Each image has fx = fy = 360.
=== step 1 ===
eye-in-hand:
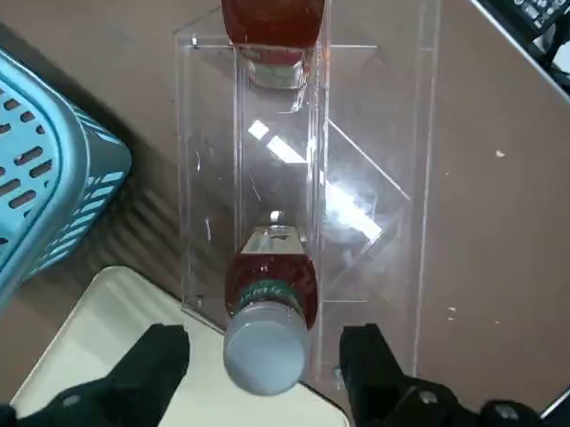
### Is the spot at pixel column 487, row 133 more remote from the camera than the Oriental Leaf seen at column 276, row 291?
Yes

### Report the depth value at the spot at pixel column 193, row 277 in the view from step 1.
0.444 m

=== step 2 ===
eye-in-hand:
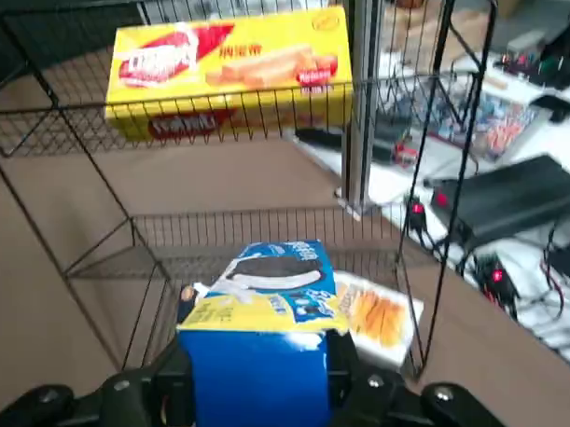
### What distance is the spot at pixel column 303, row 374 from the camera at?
0.112 m

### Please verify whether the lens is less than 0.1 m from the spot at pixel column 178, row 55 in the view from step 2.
No

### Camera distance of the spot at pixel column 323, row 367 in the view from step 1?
0.457 m

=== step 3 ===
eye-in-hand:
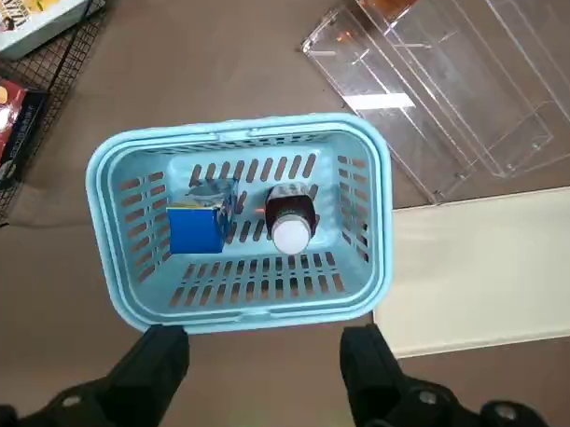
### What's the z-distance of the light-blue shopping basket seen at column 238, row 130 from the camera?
0.376 m

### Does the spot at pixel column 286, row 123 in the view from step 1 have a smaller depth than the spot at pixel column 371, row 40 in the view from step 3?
Yes

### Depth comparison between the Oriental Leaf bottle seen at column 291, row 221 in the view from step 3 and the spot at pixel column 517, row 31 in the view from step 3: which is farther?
The spot at pixel column 517, row 31 in the view from step 3

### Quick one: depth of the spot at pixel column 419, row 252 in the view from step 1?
0.441 m

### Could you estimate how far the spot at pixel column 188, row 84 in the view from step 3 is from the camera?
0.531 m

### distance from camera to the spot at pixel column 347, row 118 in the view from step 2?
0.287 m

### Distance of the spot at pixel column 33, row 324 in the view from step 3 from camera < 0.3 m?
No

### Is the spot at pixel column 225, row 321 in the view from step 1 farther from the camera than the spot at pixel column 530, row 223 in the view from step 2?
No

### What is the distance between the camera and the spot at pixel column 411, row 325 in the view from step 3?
0.616 m

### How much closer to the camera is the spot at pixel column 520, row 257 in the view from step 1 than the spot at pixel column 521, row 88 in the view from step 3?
0.094 m

